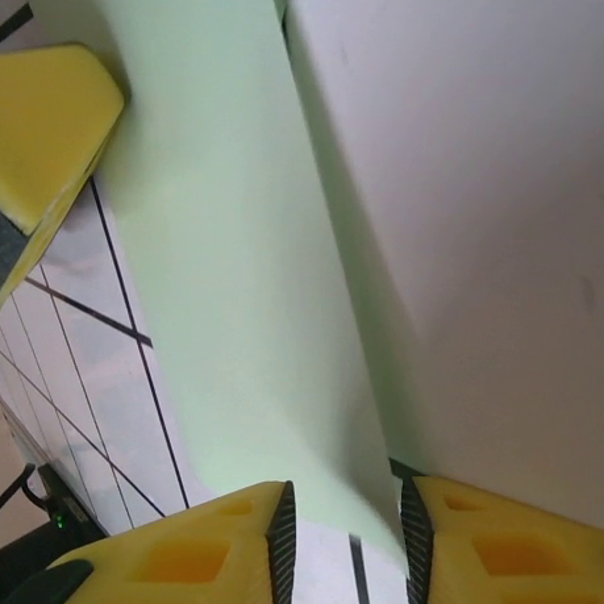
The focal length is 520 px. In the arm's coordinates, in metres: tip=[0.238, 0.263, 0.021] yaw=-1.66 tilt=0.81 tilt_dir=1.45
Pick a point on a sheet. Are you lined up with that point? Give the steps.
Sheet: pixel (248, 283)
Going straight down, the gripper lands at: (388, 476)
Gap right in the image ~ -0.040 m
Gap up in the image ~ 0.029 m
Image right, in the arm's axes = (cos(yaw), sin(yaw)) = (cos(-1.66), sin(-1.66)) = (-0.089, -0.996)
Image up, in the arm's axes = (-sin(yaw), cos(yaw)) = (0.996, -0.089)
Move = gap right * image right + gap up * image up = -0.040 * (-0.089, -0.996) + 0.029 * (0.996, -0.089) = (0.032, 0.037) m
Goal = tip + move = (0.238, 0.263) + (0.032, 0.037) = (0.270, 0.300) m
Length of the move = sqrt(0.032**2 + 0.037**2) = 0.049 m
Lined up (within 0.02 m)? 0.049 >= 0.02, so no
